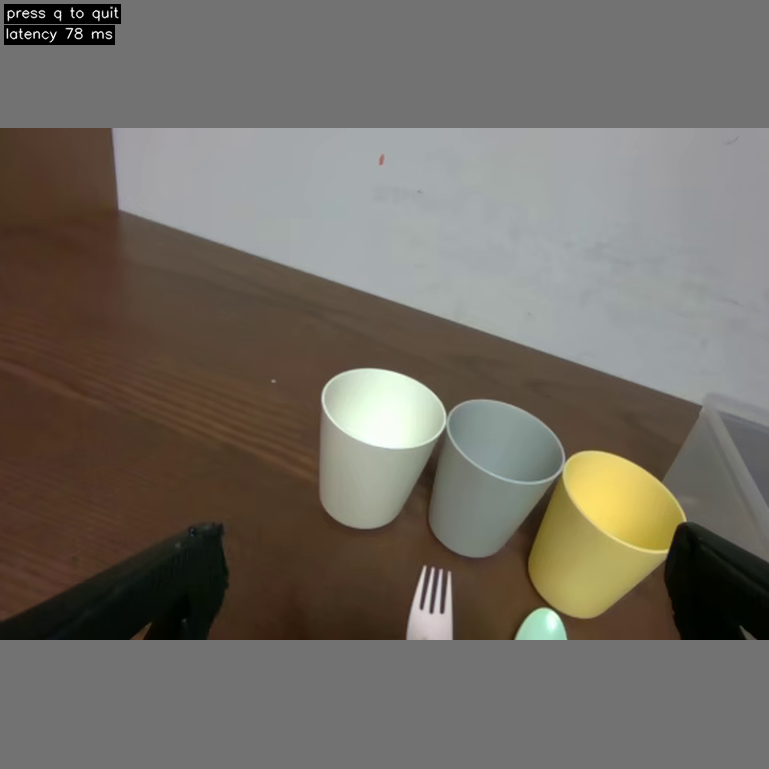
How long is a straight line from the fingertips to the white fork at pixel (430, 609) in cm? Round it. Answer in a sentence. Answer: Distance is 20 centimetres.
